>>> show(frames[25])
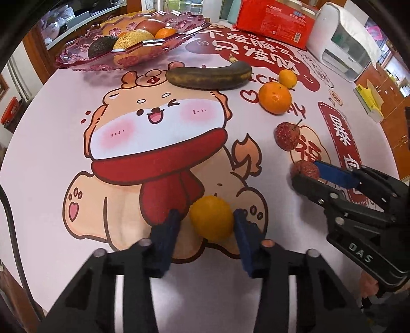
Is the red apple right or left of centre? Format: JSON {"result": "right"}
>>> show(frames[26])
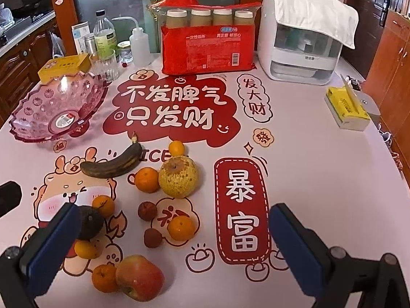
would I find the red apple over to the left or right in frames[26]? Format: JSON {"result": "left"}
